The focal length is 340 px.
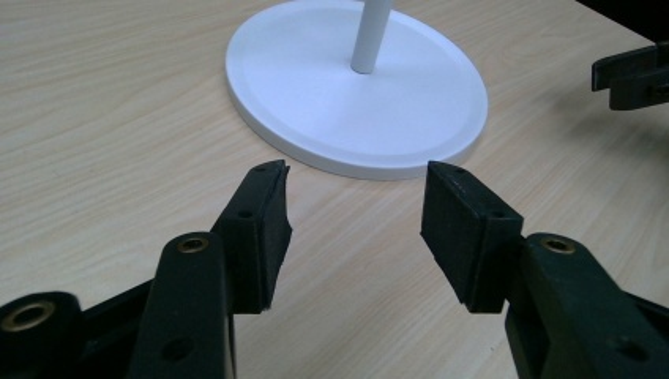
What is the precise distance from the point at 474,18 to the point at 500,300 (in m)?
0.39

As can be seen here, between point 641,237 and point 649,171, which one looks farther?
point 649,171

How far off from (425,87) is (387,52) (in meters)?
0.05

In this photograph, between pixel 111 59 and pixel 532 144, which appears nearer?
pixel 111 59

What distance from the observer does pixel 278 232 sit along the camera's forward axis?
95mm

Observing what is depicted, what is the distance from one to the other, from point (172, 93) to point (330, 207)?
140mm

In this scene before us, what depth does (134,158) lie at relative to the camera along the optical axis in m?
0.20

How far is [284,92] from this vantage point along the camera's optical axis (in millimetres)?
242

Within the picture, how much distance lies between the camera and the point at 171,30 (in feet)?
0.92

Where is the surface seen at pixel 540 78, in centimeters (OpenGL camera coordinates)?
(20.0, 10.9, -33.1)

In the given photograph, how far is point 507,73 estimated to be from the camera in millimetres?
326

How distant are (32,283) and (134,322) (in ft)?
0.44

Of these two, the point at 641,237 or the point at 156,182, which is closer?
the point at 156,182

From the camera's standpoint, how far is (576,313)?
0.06m

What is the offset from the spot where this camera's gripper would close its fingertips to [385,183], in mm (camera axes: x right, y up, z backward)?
(24, 6, -112)

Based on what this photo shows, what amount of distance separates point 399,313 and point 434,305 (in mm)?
20

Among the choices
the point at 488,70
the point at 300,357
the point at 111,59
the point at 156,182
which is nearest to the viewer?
the point at 300,357

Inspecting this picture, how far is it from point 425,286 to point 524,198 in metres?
0.11

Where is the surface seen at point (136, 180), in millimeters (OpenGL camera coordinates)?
(-113, 5, -195)

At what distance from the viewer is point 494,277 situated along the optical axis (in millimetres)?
82

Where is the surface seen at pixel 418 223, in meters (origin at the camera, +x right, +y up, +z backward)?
(0.052, -0.020, -0.209)

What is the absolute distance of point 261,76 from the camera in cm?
24.7

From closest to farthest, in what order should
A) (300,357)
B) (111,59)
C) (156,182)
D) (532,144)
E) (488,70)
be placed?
(300,357) → (156,182) → (111,59) → (532,144) → (488,70)

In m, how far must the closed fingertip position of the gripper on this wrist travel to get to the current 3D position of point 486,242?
0.04

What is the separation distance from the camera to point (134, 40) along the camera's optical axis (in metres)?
0.27

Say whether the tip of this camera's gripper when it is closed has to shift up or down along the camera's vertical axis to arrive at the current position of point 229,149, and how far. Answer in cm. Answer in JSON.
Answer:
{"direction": "up", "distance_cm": 2.8}

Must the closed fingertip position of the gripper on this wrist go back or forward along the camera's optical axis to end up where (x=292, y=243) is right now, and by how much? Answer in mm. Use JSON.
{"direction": "forward", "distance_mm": 78}
